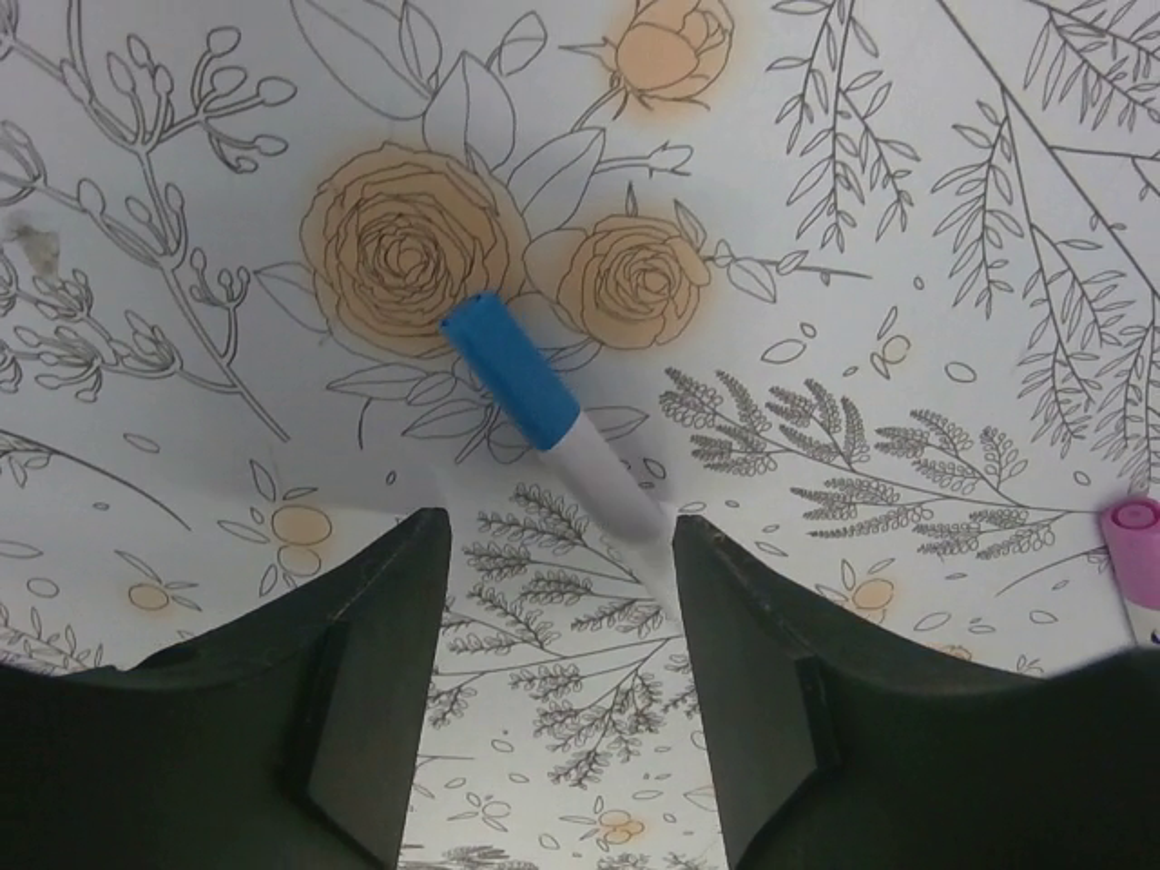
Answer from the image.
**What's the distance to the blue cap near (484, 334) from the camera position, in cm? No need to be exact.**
13 centimetres.

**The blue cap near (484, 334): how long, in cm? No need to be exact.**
3 centimetres.

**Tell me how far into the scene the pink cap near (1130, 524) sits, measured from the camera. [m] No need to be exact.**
0.16 metres.

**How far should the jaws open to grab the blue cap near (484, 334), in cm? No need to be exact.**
1 centimetre.

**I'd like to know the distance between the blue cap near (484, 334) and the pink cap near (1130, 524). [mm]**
156 millimetres.

